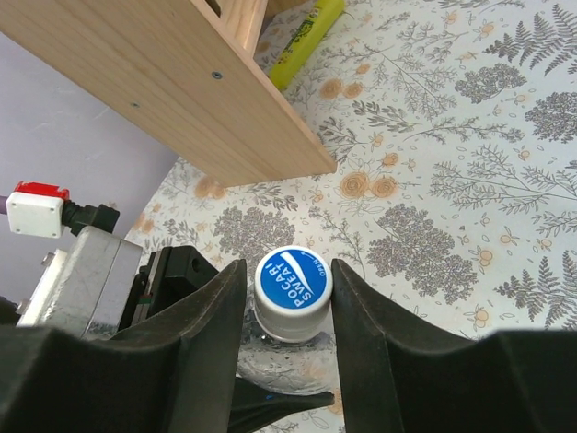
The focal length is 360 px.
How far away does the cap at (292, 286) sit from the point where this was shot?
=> 13.2 cm.
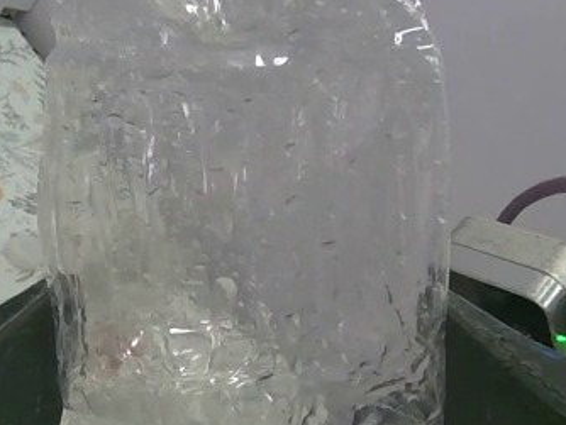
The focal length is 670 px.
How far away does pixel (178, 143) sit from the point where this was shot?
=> 11.8 cm.
